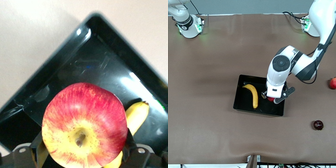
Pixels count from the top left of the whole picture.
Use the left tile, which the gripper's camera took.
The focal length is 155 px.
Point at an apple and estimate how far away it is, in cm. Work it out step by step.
Pixel: (85, 127)
Edge pixels: (43, 114), (125, 141)
Size in the image = sqrt((125 - 43)**2 + (141 - 114)**2) = 86 px
Physical size ~ 7.0 cm
Distance = focal length * physical size / size in the image = 155 * 7.0 / 86 = 12.6 cm
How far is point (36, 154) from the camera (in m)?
0.117
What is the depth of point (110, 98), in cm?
12.6
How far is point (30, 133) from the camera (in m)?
0.301
